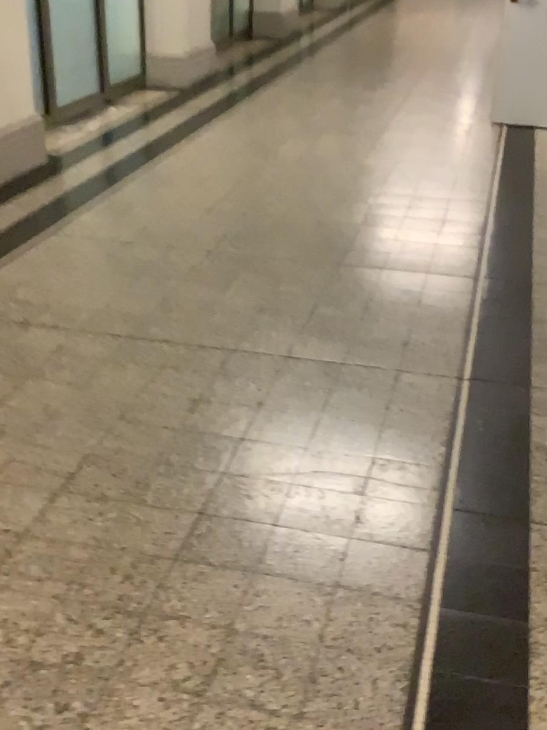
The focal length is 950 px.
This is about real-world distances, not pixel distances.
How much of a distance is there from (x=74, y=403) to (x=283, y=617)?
3.91ft

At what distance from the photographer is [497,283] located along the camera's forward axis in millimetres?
4067

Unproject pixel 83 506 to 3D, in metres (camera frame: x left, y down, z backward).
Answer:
(0.51, 0.38, -2.54)

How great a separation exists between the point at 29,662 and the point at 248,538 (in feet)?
2.10

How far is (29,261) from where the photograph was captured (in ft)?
13.9

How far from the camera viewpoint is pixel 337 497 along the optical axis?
2.60 m

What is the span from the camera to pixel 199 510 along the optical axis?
8.33 ft

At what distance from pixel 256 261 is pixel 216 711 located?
2.62 m

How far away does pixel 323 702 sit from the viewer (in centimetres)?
194

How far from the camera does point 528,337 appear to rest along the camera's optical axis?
3.58 meters

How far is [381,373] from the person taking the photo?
3.27 metres

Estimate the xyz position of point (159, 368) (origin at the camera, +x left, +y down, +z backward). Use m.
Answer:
(0.39, 0.01, -3.28)

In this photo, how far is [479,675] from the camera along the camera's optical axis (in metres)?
2.01

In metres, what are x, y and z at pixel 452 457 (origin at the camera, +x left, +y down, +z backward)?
(-0.52, 0.27, -2.79)

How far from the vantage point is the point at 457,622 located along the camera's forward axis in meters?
2.16

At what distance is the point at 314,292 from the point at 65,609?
205 cm
